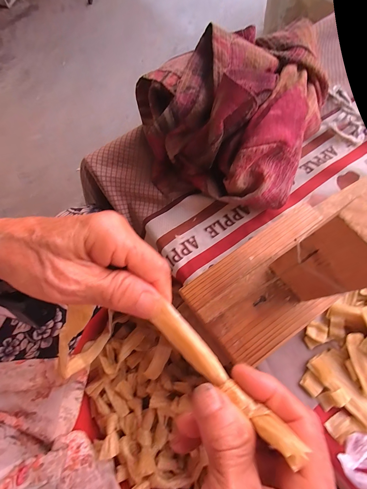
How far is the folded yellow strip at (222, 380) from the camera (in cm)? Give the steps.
Endpoints: (158, 311), (305, 463)
Physical span ≈ 11.6 cm
Span in the image = √((305 − 158)² + (463 − 311)²) = 211 px
Focal length ≈ 240 px
Depth = focal length × physical span / span in the image = 240 × 11.6 / 211 = 13.2 cm
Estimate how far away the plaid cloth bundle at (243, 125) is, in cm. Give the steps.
Endpoints: (136, 91), (328, 91)
Physical span ≈ 20.9 cm
Span in the image = 328 − 136 = 192 px
Depth = focal length × physical span / span in the image = 240 × 20.9 / 192 = 26.1 cm
